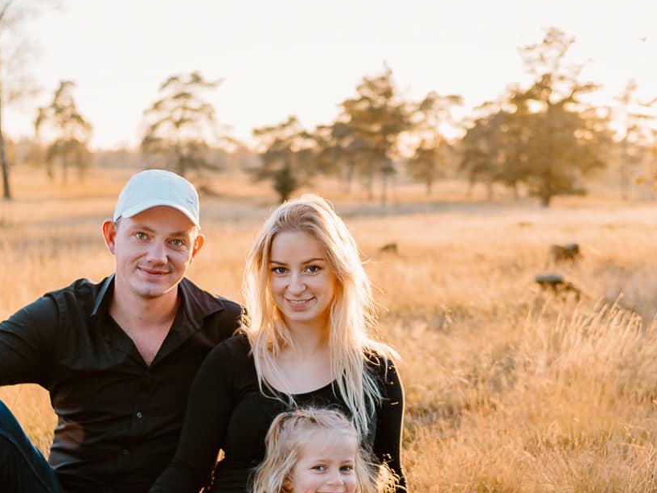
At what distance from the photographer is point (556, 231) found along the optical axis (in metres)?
21.1

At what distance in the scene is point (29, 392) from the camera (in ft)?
18.0

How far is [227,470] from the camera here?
3.33m

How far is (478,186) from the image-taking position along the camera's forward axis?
70.8 m

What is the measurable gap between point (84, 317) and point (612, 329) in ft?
12.3

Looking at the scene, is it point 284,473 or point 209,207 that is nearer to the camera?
point 284,473

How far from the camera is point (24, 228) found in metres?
21.7

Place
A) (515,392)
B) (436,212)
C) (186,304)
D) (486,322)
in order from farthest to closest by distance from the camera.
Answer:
(436,212) > (486,322) > (515,392) > (186,304)

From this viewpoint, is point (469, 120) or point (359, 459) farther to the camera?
point (469, 120)

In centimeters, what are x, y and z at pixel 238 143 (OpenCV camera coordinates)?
(-569, -646, 6056)

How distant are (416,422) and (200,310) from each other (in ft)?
6.79

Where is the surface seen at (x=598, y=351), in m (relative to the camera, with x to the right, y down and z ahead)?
(1.69, 0.65, 5.63)

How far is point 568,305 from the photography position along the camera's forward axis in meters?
8.39

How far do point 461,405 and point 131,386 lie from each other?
2.67 meters

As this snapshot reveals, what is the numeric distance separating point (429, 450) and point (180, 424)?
5.29ft

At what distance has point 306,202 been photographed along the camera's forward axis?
136 inches

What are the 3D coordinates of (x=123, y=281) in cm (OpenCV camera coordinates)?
(-75, 14, 345)

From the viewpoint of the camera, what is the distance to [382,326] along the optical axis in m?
8.00

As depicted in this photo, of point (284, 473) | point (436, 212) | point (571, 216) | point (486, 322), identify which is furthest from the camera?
point (436, 212)

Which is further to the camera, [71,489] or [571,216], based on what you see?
[571,216]

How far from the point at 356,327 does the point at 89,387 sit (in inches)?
40.3

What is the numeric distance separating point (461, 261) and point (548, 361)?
7.91 m

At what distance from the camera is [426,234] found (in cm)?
2049
